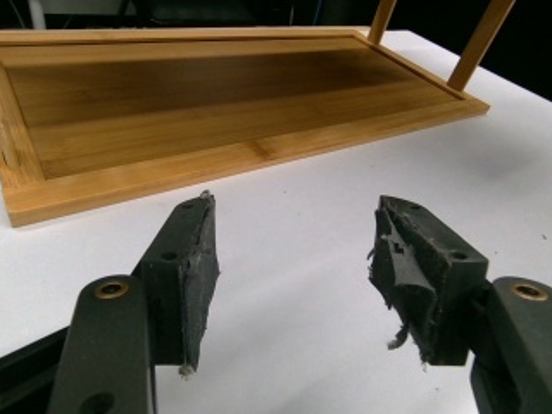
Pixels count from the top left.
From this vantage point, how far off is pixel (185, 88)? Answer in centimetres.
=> 31.5 centimetres.
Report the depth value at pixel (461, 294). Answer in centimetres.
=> 7.6 centimetres.
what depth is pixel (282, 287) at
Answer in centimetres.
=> 19.3 centimetres.
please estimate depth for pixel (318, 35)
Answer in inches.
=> 19.4 inches.
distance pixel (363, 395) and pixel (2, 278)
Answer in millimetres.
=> 167 millimetres.
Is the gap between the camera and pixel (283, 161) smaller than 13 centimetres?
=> No.
